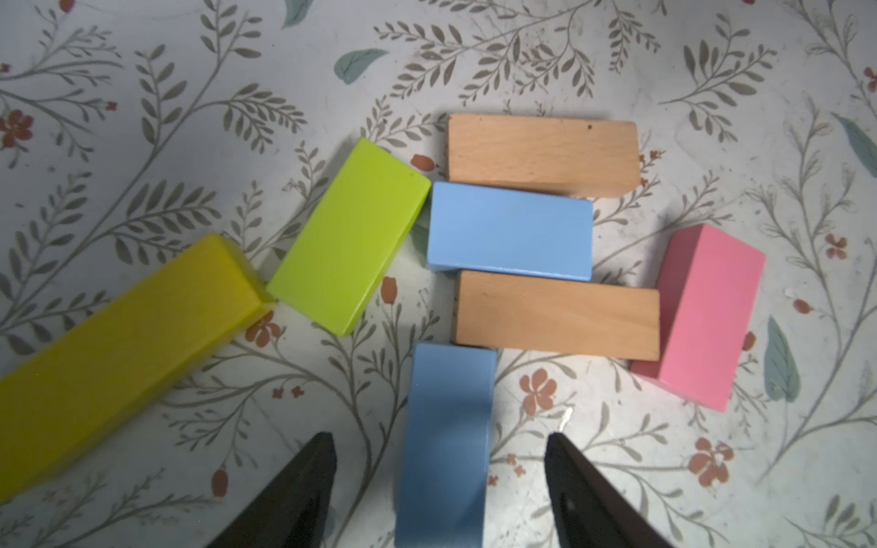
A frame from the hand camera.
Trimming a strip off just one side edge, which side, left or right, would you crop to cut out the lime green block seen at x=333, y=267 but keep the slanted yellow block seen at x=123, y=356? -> right
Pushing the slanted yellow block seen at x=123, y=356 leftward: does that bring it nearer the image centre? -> no
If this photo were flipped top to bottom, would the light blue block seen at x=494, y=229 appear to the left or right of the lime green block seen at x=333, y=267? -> right
